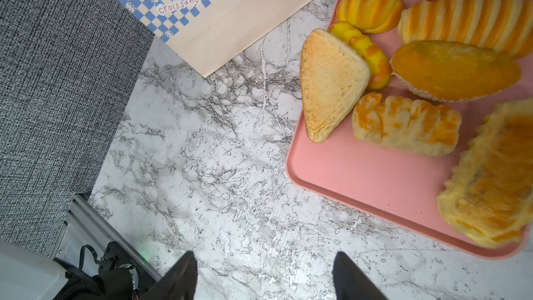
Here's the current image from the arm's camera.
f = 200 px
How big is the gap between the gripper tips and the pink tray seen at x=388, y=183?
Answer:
The pink tray lies roughly 23.8 cm from the fingertips.
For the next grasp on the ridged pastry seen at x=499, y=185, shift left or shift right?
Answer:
In this image, the ridged pastry seen at x=499, y=185 sits on the gripper's right.
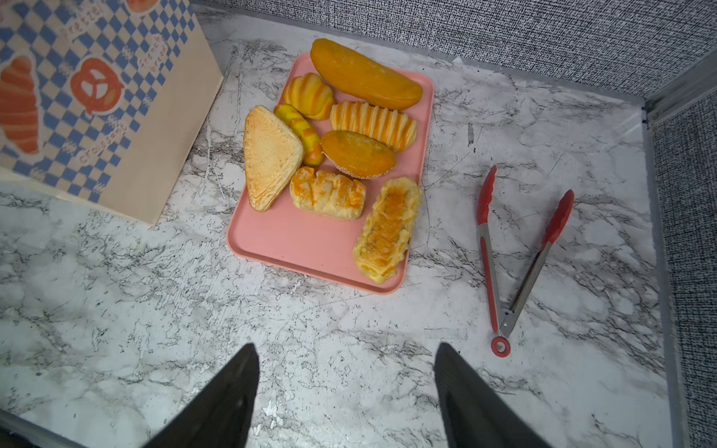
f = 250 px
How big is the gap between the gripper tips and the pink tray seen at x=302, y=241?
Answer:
The pink tray lies roughly 29.2 cm from the fingertips.
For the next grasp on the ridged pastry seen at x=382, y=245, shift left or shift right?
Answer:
In this image, the ridged pastry seen at x=382, y=245 sits on the gripper's right.
